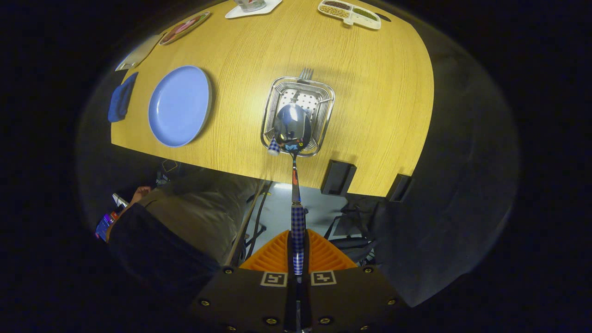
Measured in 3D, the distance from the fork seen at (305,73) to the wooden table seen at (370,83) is 12.2 centimeters.
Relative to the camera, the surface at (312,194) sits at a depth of 110.1 centimeters.
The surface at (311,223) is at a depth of 124.6 centimeters.
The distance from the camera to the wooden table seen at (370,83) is 21.6 centimeters.
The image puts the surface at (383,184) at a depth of 31.7 centimeters.
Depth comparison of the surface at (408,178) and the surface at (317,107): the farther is the surface at (408,178).
